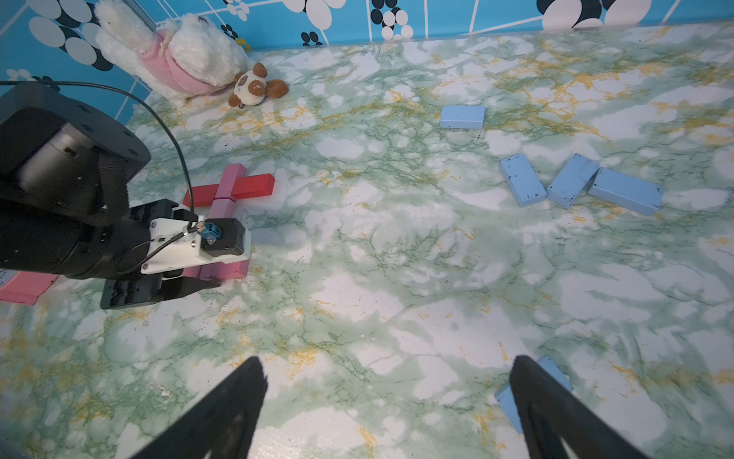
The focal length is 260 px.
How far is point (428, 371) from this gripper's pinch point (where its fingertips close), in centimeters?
18.8

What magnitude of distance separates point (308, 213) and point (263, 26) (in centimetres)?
48.7

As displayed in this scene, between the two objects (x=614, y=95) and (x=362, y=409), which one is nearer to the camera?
(x=362, y=409)

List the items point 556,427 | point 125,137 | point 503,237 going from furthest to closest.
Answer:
1. point 503,237
2. point 125,137
3. point 556,427

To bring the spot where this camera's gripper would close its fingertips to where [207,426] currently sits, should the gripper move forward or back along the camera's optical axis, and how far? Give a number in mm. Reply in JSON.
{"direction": "back", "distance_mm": 22}

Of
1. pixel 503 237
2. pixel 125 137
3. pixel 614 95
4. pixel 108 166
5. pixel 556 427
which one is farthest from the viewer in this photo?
pixel 614 95

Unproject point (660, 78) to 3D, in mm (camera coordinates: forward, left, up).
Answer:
(350, -382, 187)

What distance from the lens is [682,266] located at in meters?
0.25

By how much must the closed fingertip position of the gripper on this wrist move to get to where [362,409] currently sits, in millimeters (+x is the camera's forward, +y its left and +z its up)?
(157, 19, -119)

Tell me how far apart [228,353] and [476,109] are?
437mm

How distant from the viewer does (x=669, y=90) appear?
13.39 inches

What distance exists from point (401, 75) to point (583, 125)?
0.29 metres

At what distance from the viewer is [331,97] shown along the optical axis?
46.4cm

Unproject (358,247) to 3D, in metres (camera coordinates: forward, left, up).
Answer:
(0.327, 0.028, -0.027)

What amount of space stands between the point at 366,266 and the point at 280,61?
485 millimetres

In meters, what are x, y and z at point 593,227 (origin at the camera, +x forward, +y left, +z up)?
(0.284, -0.235, -0.003)

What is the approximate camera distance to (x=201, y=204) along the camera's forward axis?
1.342 ft

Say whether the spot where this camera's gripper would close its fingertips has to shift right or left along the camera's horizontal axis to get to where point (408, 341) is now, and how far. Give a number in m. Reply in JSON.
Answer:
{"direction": "right", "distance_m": 0.028}

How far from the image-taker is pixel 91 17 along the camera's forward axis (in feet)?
1.91

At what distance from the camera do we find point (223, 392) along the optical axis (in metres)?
0.08

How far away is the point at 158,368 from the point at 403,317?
30.5cm

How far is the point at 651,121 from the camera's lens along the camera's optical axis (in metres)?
0.33

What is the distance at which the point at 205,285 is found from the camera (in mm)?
333

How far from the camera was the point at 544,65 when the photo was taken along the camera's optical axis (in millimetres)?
399

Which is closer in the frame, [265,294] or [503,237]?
[503,237]

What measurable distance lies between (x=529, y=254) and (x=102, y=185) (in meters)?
0.39

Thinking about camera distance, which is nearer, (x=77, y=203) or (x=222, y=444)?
(x=222, y=444)
